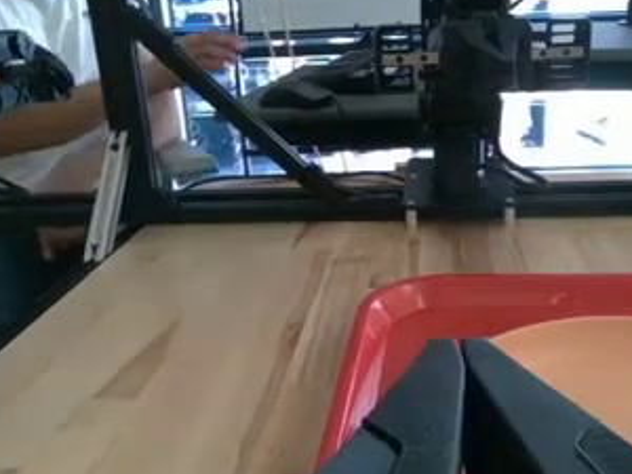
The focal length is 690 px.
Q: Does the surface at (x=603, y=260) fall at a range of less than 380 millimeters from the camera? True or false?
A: false
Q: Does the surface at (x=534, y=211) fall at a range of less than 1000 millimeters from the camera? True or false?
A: true
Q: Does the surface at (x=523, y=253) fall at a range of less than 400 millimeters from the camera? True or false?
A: false
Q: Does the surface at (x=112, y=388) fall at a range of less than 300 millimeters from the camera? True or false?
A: false
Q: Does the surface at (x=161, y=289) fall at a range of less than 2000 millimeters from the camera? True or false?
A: true
